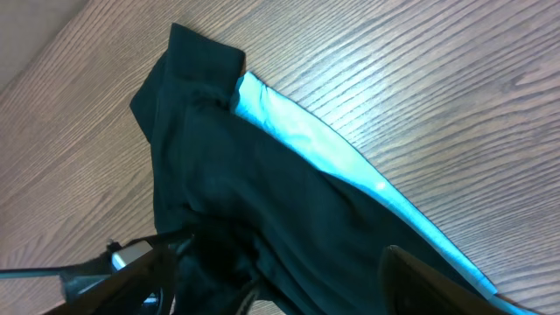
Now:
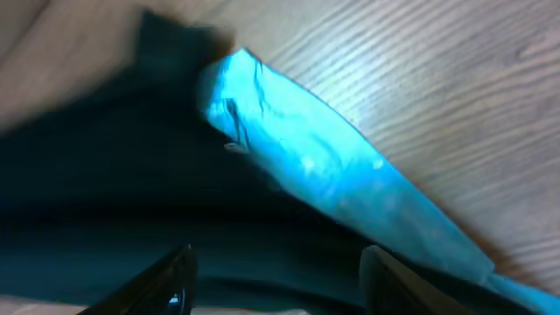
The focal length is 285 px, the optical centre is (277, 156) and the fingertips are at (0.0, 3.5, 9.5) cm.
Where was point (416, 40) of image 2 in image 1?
[416, 67]
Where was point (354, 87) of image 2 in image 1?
[357, 112]
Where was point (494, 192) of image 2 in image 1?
[495, 215]
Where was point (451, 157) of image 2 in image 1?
[452, 180]
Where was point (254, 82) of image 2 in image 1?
[259, 104]
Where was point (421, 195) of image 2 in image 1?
[422, 217]
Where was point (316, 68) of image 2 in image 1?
[319, 92]
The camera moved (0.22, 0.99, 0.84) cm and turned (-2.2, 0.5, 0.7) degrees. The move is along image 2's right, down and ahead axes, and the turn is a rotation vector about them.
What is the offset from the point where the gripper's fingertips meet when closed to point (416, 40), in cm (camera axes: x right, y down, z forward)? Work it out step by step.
Match in image 1: (416, 67)
Lens distortion: small
With the camera's turn undone = (416, 67) rotated by (2.2, -0.5, -0.7) degrees = (414, 54)
Parallax in y = 54 - 40 = 14 px
Pixels from centre = 54 - 156 = -102 px
Depth = (focal length * move down - pixels from centre * move ahead) / parallax = (285 * 0.99 - (-102) * 0.84) / 14 = (282.15 - (-85.68)) / 14 = 367.83 / 14 = 26.3 cm
Right of the camera = (x - centre x) * depth / focal length = (416 - 277) * 26.3 / 285 = 12.8 cm
Down from the camera = (y - centre y) * depth / focal length = (40 - 156) * 26.3 / 285 = -10.7 cm
From the fingertips = (right, down, depth) - fingertips = (12.8, -10.7, 26.3) - (0.0, 3.5, 9.5) = (12.8, -14.2, 16.8) cm
Is that point where the fingertips would close? no
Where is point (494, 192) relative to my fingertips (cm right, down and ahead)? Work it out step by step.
Match in image 1: (495, 215)
Lens distortion: small
With the camera's turn undone = (495, 215) rotated by (2.2, -0.5, -0.7) degrees = (490, 201)
Parallax in y = 201 - 192 = 9 px, too small to triangulate
Depth ≈ 26.7 cm
Right of the camera ≈ 20.7 cm
Down from the camera ≈ 3.4 cm
From the fingertips = (right, down, depth) - fingertips = (20.7, 3.4, 26.7) - (0.0, 3.5, 9.5) = (20.7, -0.1, 17.2) cm
Is that point where the fingertips would close? no
